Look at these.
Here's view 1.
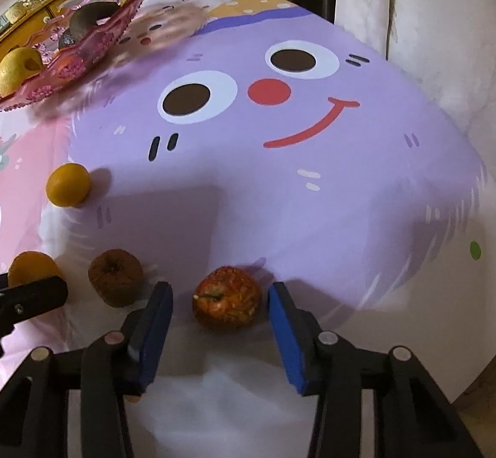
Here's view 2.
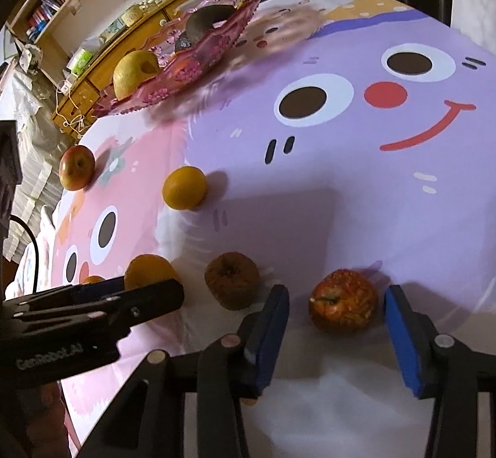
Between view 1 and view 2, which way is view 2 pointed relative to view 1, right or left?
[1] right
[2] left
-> 2
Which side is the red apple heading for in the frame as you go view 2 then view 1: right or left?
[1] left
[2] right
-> 1
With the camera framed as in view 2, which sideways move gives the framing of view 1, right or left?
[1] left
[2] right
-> 2
